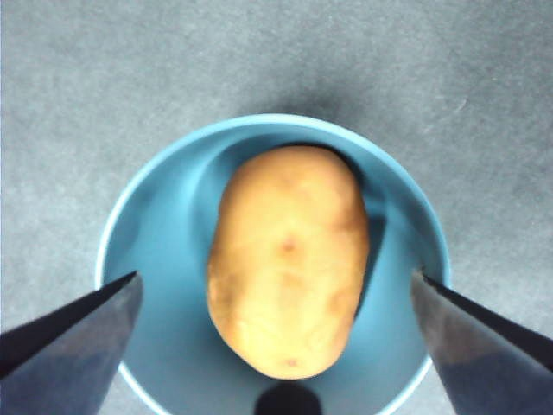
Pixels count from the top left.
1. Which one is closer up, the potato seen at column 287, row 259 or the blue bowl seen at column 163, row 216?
The potato
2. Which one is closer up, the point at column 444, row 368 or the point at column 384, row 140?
The point at column 444, row 368
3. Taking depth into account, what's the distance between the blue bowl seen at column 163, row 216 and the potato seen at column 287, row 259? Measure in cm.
5.7 centimetres
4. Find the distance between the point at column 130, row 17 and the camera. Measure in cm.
17.5 centimetres
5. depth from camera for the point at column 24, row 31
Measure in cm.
17.6 centimetres
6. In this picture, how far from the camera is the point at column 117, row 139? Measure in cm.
18.3 centimetres
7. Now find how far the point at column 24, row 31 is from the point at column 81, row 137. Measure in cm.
5.3 centimetres
